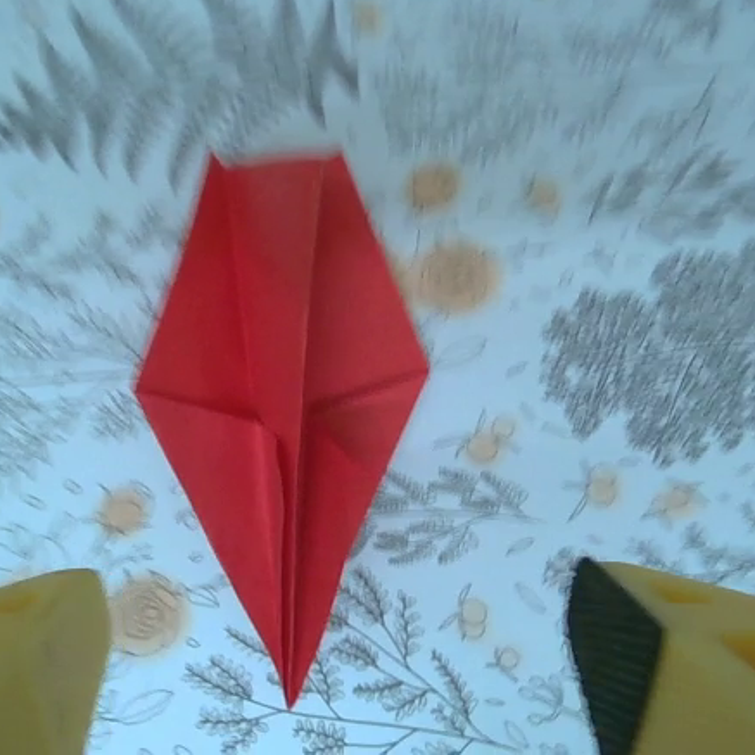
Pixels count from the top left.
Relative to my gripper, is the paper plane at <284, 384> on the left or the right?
To grasp the paper plane at <284, 384>, the jaws have to slide left.
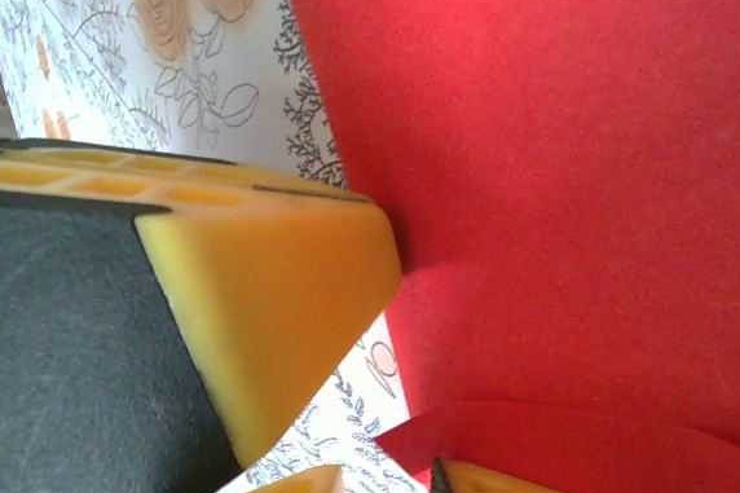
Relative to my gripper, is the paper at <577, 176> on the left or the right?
To grasp the paper at <577, 176>, the jaws have to slide right.
